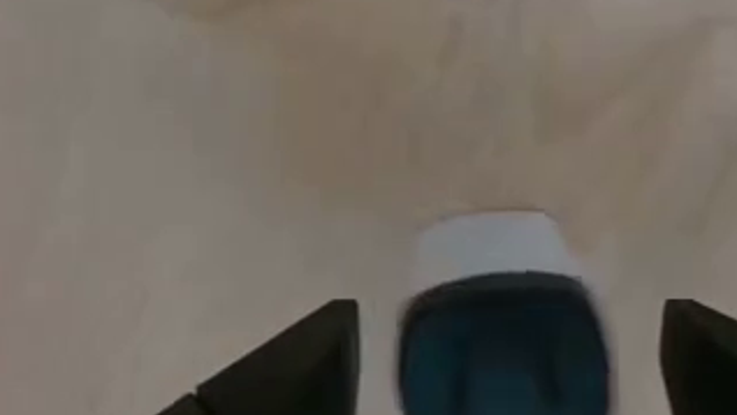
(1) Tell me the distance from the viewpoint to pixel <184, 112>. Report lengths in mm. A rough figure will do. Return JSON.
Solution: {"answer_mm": 128}
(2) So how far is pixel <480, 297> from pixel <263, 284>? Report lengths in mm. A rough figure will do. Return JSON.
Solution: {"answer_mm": 51}
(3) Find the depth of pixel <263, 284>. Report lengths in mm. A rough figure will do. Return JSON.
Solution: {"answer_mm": 136}
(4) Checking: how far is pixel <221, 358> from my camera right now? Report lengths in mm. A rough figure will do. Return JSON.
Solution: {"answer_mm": 141}
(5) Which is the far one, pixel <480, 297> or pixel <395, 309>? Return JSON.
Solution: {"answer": "pixel <395, 309>"}
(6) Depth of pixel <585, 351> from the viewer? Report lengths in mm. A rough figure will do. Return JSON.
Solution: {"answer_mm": 96}
